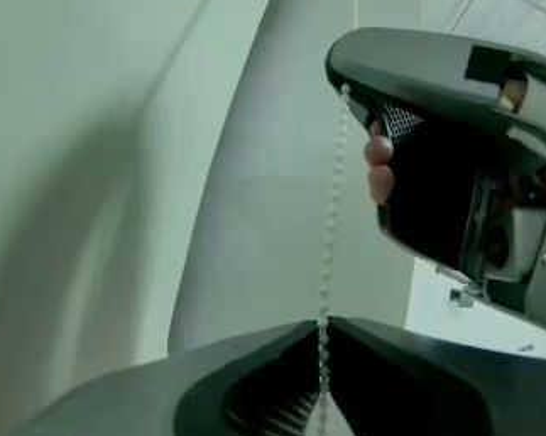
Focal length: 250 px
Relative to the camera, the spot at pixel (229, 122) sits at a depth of 23.4 cm.
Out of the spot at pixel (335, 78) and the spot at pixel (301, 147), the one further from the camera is the spot at pixel (301, 147).
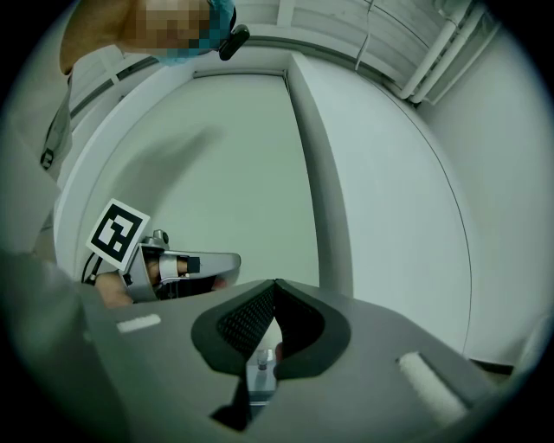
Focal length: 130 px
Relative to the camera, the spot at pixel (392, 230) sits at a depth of 19.7 cm.
